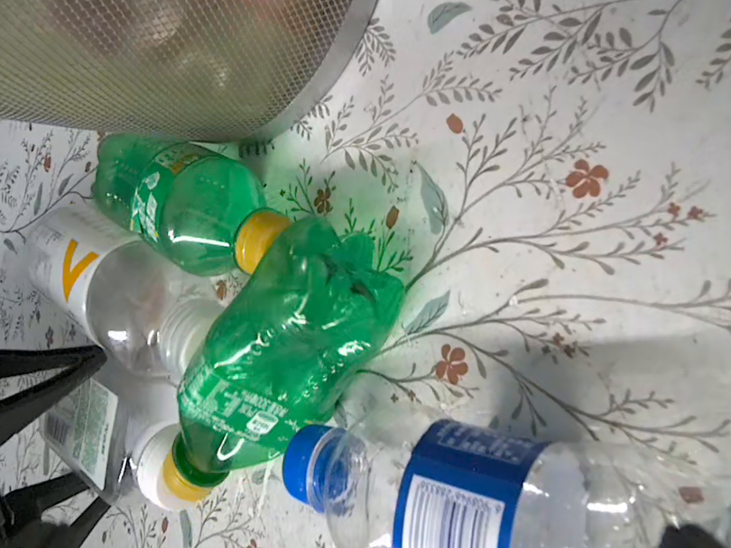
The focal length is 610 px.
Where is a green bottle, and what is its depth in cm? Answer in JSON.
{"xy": [183, 196], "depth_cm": 30.3}
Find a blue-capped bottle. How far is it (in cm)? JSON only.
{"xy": [508, 530], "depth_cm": 17.2}
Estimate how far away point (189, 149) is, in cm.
32.8
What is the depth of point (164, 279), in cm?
33.5
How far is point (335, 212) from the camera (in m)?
0.31
